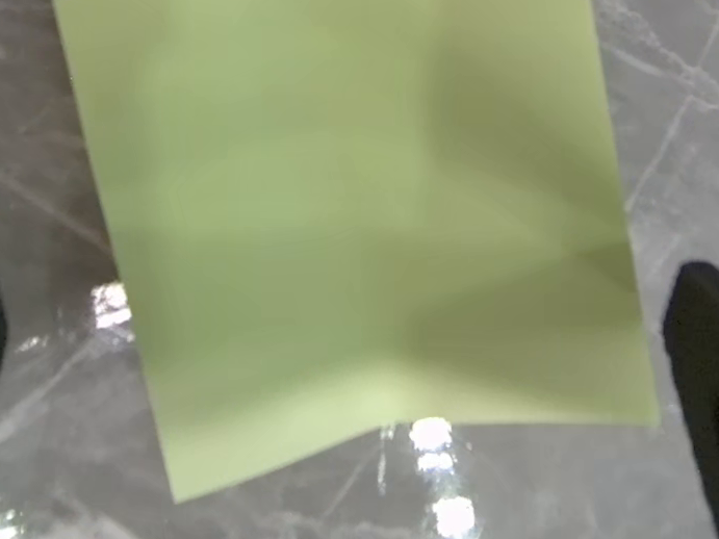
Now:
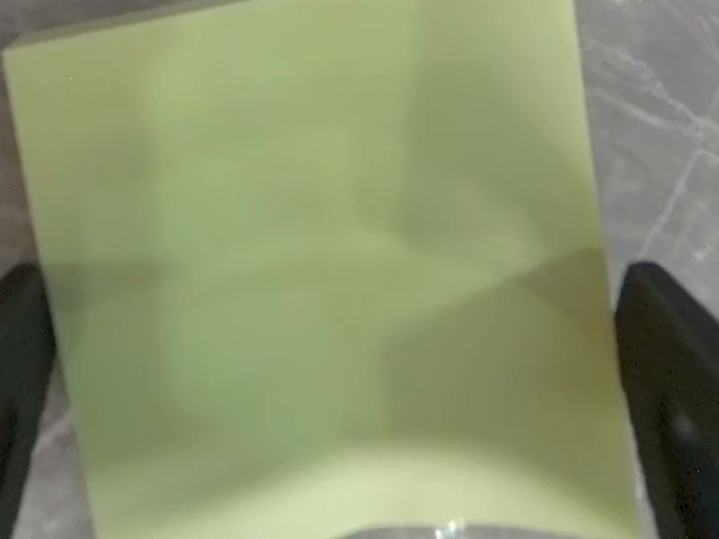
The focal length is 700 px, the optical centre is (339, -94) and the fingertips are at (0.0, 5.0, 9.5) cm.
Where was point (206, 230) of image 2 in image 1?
[241, 153]
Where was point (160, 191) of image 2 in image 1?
[199, 116]
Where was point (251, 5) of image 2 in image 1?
out of view
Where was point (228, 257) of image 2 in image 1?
[260, 180]
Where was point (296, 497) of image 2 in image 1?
[330, 400]
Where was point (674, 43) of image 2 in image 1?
out of view
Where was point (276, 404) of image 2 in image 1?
[309, 316]
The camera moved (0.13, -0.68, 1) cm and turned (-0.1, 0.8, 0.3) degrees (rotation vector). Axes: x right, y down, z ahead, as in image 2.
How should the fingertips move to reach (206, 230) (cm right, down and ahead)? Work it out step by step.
Match in image 1: (241, 153)
Lens distortion: small
With the camera's turn undone = (241, 153) rotated by (0.1, -0.8, -0.3) degrees = (232, 153)
Disparity in y = 153 − 230 = -77 px
Pixels from centre = 153 − (-94) = 247 px
Depth = (focal length × move down − pixels from centre × move ahead) / disparity = (700 × (-0.68) − 247 × 1) / (-77) = (-476 − 247) / (-77) = -723 / (-77) = 9.4 cm
Right of the camera ≈ -1.8 cm
Down from the camera ≈ 4.1 cm
From the fingertips = (right, down, depth) − fingertips = (-1.8, 4.1, 9.4) − (0.0, 5.0, 9.5) = (-1.8, -0.9, -0.1) cm
Between the fingers? yes
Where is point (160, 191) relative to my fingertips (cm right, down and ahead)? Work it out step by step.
Match in image 1: (199, 116)
Lens distortion: small
With the camera's turn undone = (199, 116) rotated by (0.1, -0.8, -0.3) degrees = (190, 116)
Disparity in y = 116 − 191 = -75 px
Pixels from centre = 116 − (-94) = 210 px
Depth = (focal length × move down − pixels from centre × move ahead) / disparity = (700 × (-0.68) − 210 × 1) / (-75) = (-476 − 210) / (-75) = -686 / (-75) = 9.1 cm
Right of the camera ≈ -2.3 cm
Down from the camera ≈ 3.5 cm
From the fingertips = (right, down, depth) − fingertips = (-2.3, 3.5, 9.1) − (0.0, 5.0, 9.5) = (-2.3, -1.5, -0.4) cm
Between the fingers? maybe
